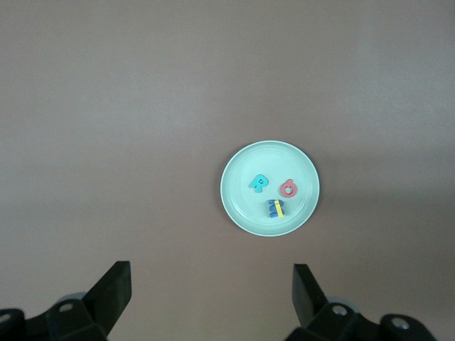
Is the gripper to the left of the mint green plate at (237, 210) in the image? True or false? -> true
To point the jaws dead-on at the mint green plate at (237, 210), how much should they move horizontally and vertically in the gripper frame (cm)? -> right 2.7 cm, down 5.4 cm
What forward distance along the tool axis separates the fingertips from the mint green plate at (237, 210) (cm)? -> 42.0 cm
